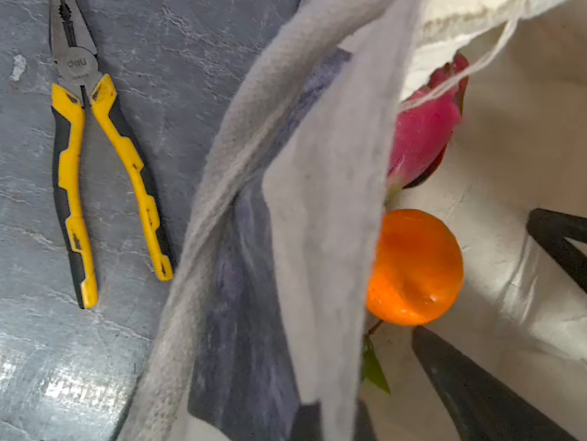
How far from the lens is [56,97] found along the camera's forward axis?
0.27 meters

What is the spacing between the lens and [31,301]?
0.970ft

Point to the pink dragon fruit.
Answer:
(423,135)

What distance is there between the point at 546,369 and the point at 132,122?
30.5 centimetres

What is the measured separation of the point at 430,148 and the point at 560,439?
0.17 meters

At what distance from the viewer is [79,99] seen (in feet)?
0.91

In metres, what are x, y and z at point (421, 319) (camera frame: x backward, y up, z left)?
(-0.248, -0.047, -0.067)

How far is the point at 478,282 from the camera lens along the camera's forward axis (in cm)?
34.5

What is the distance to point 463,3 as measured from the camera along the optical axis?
9.0cm

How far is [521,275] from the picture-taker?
13.07 inches

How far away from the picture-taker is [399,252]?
24.6 centimetres

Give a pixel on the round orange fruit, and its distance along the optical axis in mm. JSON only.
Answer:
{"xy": [420, 270], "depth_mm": 243}

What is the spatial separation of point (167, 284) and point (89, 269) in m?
0.05

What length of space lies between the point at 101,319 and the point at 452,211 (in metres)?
0.25

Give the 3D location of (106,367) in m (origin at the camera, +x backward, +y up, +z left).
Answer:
(-0.314, -0.084, 0.116)

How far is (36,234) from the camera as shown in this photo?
0.958ft
